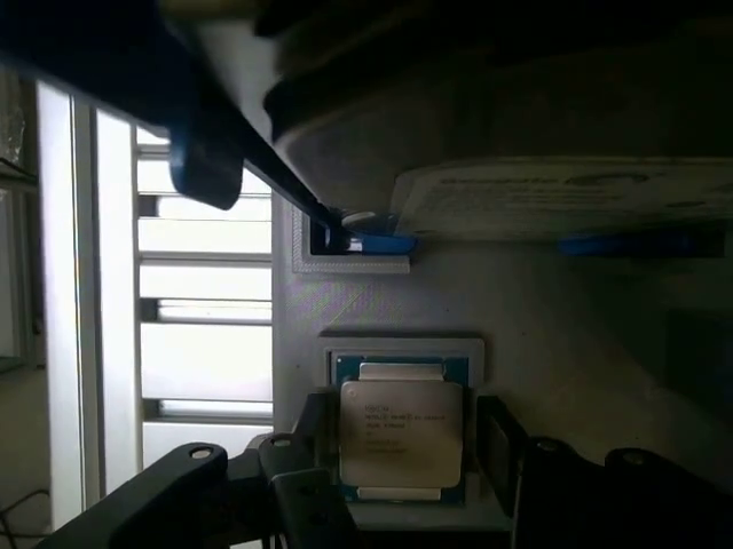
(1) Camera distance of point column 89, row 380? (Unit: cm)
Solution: 17.7 cm
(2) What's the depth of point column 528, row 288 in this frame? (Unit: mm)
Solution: 162 mm
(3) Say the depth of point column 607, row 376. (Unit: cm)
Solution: 16.4 cm
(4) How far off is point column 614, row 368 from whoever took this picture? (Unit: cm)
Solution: 16.3 cm
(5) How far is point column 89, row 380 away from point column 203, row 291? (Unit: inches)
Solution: 2.3 in
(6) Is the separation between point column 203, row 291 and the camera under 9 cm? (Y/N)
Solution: N
